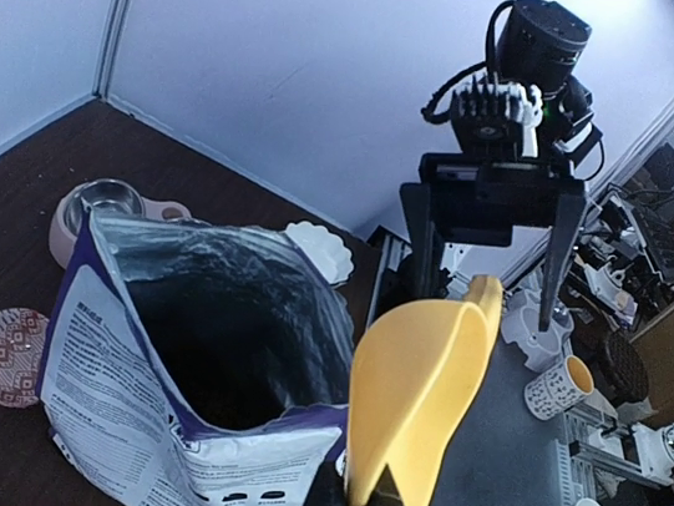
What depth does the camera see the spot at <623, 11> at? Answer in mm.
526 mm

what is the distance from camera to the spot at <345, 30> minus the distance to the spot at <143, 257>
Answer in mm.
419 mm

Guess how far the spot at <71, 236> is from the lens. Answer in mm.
478 mm

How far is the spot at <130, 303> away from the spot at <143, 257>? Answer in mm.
74 mm

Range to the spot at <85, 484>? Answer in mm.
341 mm

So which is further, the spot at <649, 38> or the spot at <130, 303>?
the spot at <649, 38>

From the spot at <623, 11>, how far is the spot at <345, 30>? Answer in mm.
500 mm

